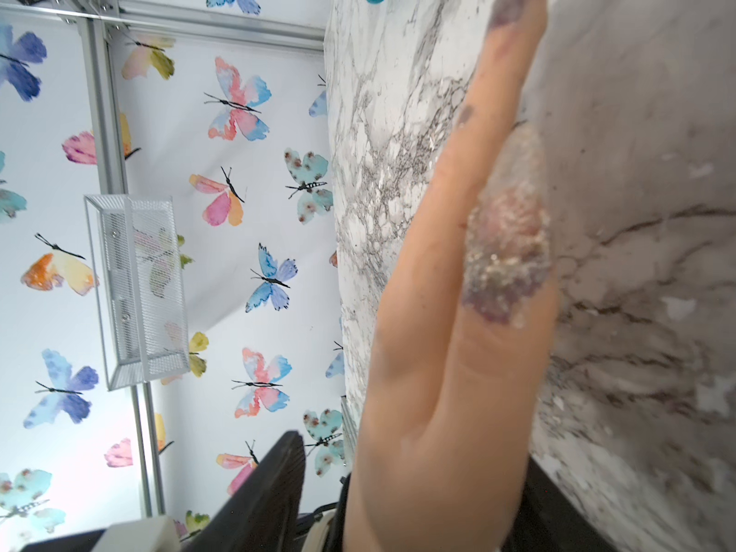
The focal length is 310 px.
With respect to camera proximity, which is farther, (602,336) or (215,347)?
(215,347)

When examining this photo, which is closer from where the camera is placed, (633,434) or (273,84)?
(633,434)

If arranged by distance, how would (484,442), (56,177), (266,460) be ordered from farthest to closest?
(56,177), (266,460), (484,442)

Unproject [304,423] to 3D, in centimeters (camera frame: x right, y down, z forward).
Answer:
(-14.7, 32.5, 74.2)

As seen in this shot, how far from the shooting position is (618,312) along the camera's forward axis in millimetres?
88

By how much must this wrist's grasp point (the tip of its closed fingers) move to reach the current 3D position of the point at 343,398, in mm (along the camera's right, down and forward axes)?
(-61, 222, 647)

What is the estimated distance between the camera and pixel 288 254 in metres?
0.701

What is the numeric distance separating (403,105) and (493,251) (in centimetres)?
21.5

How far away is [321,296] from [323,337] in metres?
0.093

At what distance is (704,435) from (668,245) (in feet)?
0.145

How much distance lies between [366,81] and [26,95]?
643mm

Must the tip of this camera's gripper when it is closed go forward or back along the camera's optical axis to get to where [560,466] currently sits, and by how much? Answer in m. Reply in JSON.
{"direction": "forward", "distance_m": 0.019}

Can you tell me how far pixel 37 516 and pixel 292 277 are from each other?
0.634m

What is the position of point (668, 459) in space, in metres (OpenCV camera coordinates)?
(0.081, 0.046, 0.078)

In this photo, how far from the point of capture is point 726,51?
0.061 m

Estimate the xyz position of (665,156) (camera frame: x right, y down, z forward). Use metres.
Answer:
(0.076, -0.028, 0.073)

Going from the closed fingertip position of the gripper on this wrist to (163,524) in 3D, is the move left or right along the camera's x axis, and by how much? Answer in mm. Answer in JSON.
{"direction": "left", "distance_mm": 80}

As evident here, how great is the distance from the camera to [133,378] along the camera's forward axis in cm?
50.0

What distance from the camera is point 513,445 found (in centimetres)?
6.2

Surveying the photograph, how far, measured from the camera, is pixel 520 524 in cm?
7.4

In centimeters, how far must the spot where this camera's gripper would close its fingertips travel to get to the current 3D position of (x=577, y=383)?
6.9

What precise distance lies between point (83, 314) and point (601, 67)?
2.724 feet

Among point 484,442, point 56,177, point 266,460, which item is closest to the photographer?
point 484,442

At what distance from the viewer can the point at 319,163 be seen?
27.29 inches

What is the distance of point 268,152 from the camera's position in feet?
2.201

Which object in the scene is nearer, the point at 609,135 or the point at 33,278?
the point at 609,135

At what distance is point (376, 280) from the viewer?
36.0 cm
